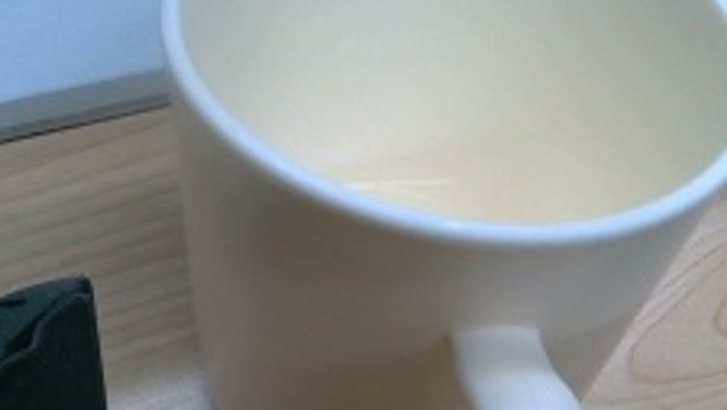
Measured from the camera, the surface at (x=46, y=198) sits behind the surface at (x=615, y=272) by 10.3 cm.
Weighing the surface at (x=85, y=175) against the cream ceramic mug at (x=460, y=182) for camera distance, the nearer is the cream ceramic mug at (x=460, y=182).
From the surface at (x=85, y=175) to the cream ceramic mug at (x=460, y=182) it is 10.3 cm.
The scene depth at the surface at (x=231, y=308) is 10.5 cm.
Seen from the camera, the surface at (x=240, y=214) lies at a depth of 8.6 cm.
Between the surface at (x=111, y=101) and the surface at (x=114, y=395), the lens is nearest to the surface at (x=114, y=395).
